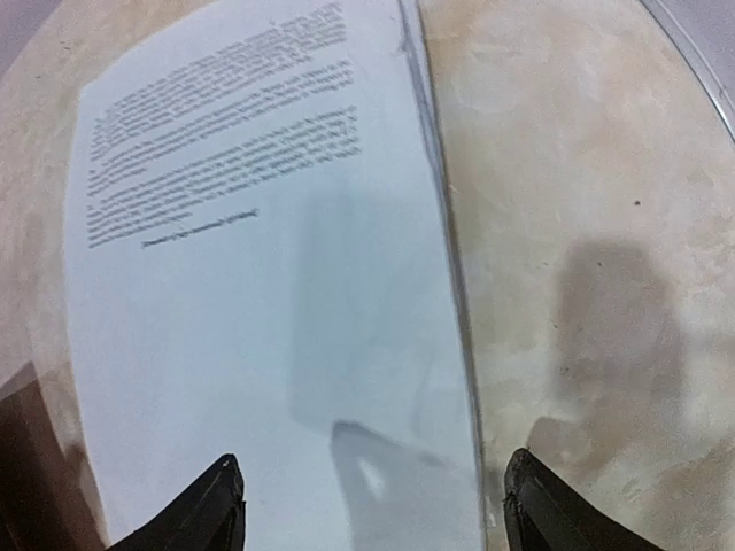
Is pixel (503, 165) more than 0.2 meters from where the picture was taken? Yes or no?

no

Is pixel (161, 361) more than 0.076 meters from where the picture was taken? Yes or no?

yes

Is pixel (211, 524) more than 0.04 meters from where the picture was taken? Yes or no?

yes

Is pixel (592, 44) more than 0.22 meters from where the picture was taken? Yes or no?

no

